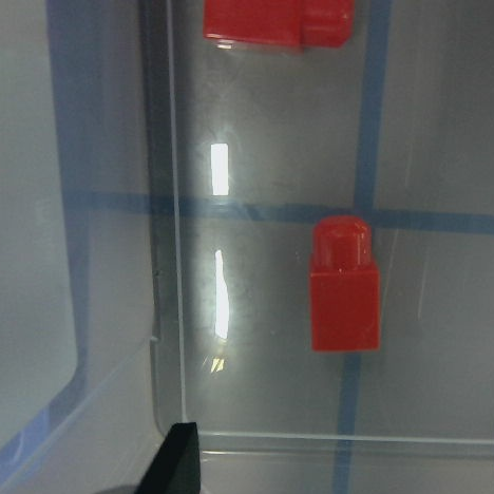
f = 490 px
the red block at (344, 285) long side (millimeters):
64
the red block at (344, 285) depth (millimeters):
222
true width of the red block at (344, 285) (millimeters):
32
